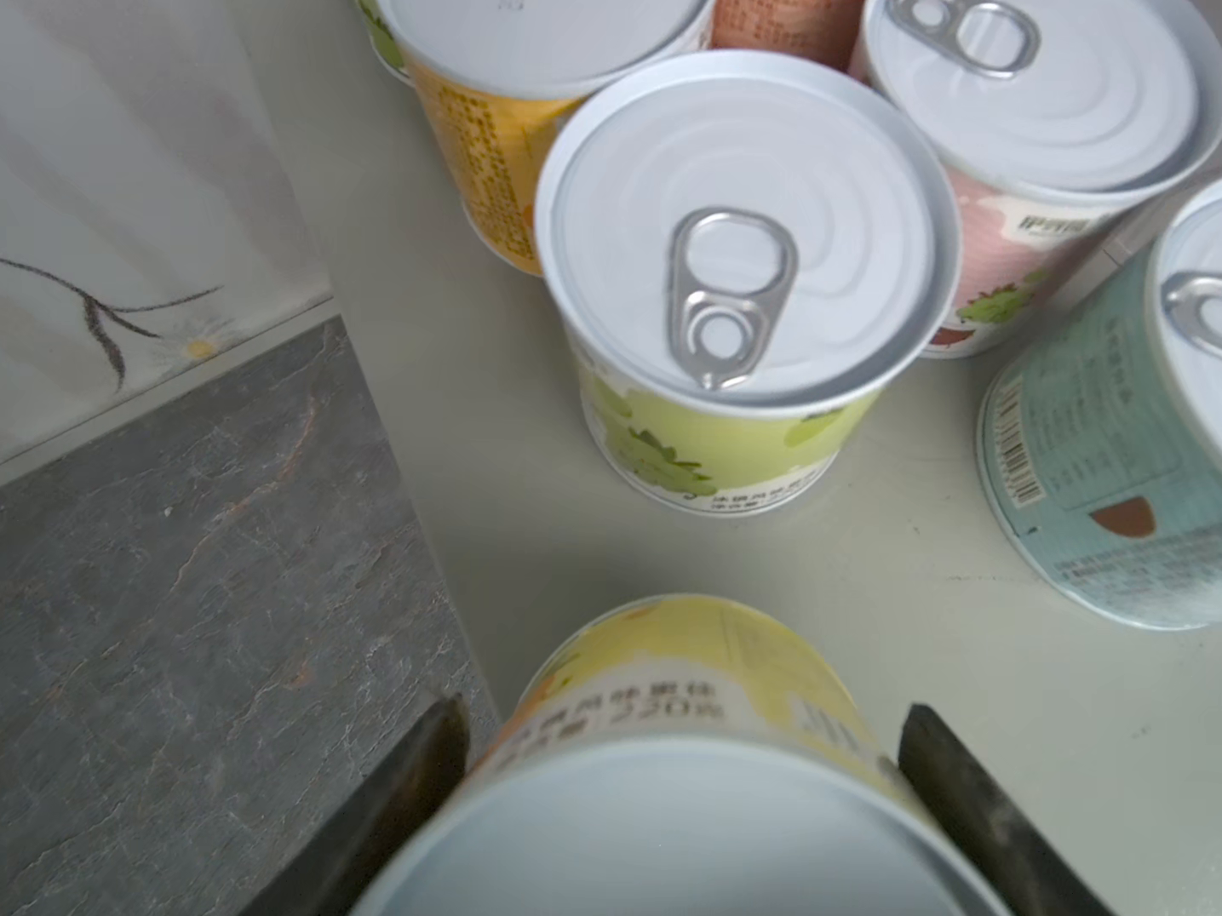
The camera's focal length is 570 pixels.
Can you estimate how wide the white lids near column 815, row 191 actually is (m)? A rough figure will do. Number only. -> 0.07
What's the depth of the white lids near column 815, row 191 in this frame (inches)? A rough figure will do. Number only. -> 4
